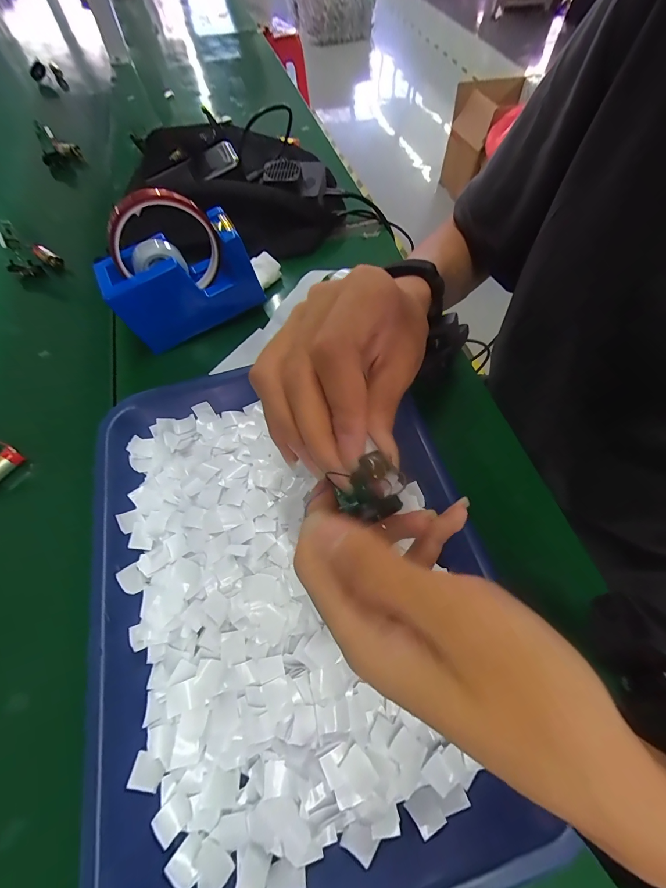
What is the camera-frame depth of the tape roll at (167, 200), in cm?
28.2
